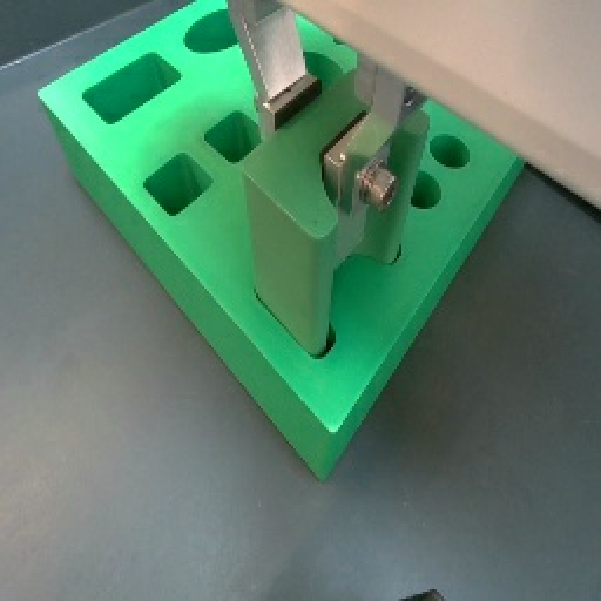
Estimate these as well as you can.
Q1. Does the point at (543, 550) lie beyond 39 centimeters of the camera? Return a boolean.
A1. false

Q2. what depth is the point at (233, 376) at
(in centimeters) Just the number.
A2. 19.2

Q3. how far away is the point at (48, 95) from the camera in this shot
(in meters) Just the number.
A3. 0.213

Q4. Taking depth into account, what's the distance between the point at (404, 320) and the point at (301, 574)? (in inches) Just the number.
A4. 3.6

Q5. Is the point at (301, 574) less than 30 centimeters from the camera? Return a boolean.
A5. true

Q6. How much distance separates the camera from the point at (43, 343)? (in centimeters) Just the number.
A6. 19.8

